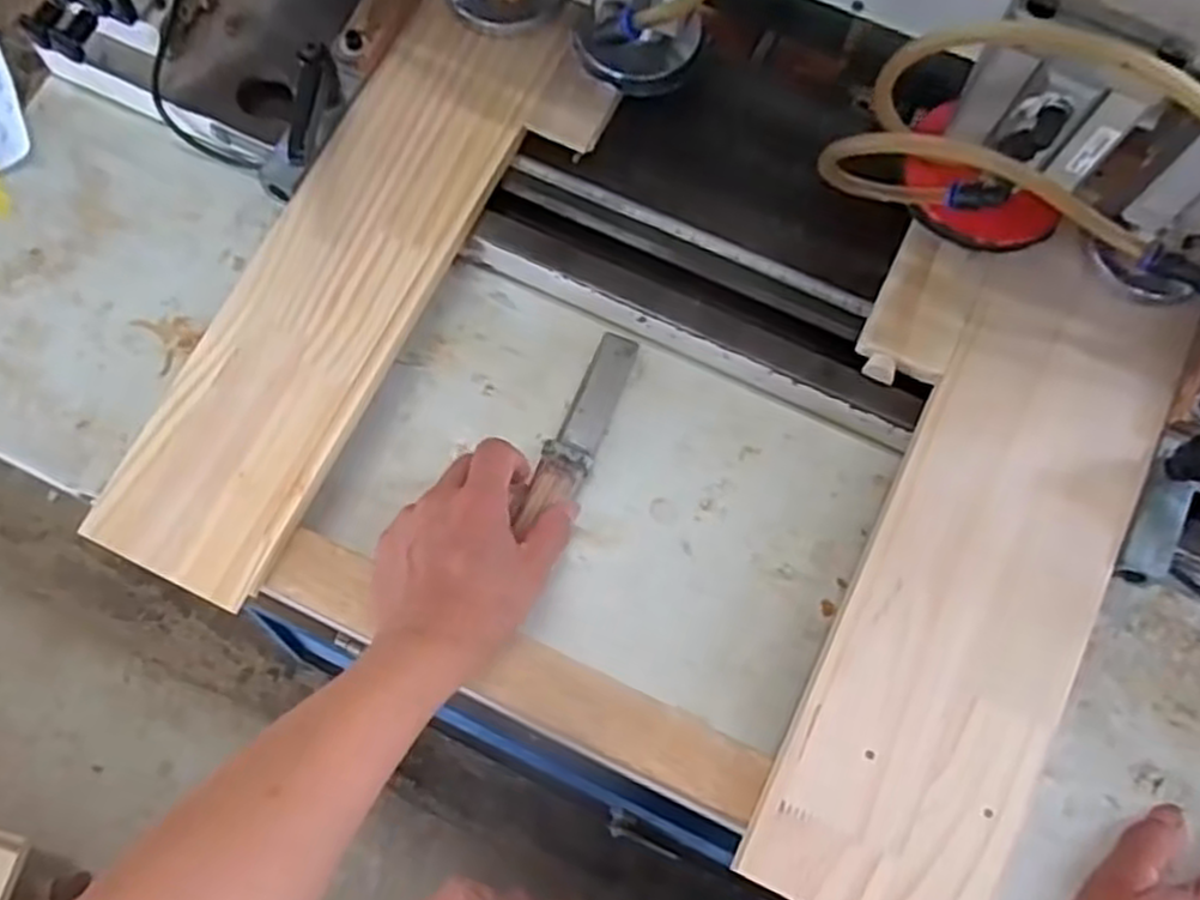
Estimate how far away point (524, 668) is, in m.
0.441
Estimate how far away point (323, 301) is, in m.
0.488
